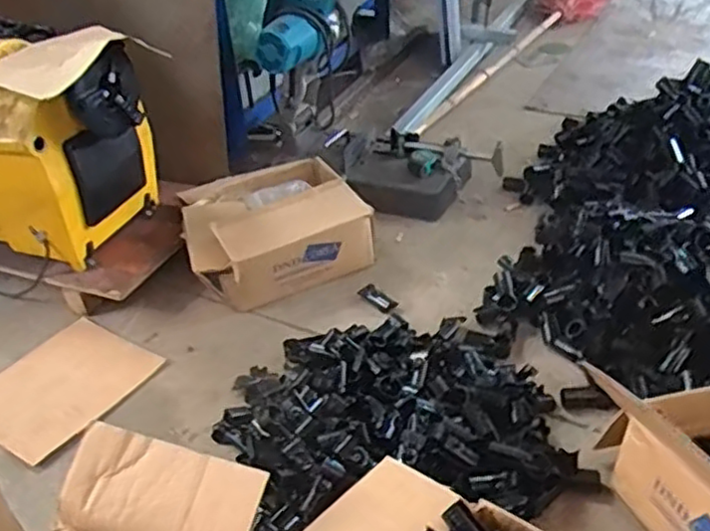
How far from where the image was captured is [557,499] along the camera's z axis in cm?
97.5

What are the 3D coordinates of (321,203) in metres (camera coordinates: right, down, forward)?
(-0.071, -0.128, 1.438)

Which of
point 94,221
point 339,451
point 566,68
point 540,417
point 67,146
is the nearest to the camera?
point 339,451

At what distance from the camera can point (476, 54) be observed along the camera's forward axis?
2.42 m

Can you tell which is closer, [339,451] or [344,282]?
[339,451]

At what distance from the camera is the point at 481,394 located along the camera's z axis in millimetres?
1041

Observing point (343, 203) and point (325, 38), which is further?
point (325, 38)

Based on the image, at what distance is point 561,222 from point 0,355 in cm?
119.7

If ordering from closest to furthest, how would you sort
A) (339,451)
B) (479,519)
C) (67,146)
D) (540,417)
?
1. (479,519)
2. (339,451)
3. (540,417)
4. (67,146)

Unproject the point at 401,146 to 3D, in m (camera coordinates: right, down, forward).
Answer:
(0.115, -0.295, 1.758)

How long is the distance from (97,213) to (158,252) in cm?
14.8

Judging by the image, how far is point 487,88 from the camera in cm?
223.2

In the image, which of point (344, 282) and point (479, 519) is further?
point (344, 282)

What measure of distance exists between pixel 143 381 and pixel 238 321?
0.739 feet

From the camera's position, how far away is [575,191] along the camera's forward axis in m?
1.60

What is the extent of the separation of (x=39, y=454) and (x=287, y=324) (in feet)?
1.63

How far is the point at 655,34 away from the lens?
8.553 feet

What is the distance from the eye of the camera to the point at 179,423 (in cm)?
113.3

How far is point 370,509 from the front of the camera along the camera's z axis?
80.9cm

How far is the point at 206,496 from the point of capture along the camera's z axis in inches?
31.46

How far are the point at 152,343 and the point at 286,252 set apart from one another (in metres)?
0.32

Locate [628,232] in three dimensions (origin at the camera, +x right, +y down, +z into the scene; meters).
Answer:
(0.491, -0.058, 1.283)

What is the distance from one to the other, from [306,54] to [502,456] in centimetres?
101.3
